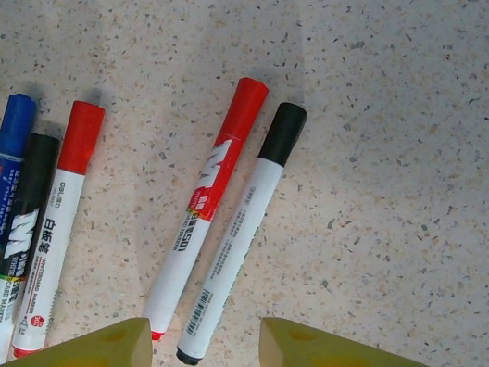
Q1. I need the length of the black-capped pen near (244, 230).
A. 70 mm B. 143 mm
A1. B

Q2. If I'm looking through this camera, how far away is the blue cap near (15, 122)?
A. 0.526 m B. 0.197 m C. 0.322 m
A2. B

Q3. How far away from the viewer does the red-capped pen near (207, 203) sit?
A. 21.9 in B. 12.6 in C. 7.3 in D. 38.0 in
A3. C

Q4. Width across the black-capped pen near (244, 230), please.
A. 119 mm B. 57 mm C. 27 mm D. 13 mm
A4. D

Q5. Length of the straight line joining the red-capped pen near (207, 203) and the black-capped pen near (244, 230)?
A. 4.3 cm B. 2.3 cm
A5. B

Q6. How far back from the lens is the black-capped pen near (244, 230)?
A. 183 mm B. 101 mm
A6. A

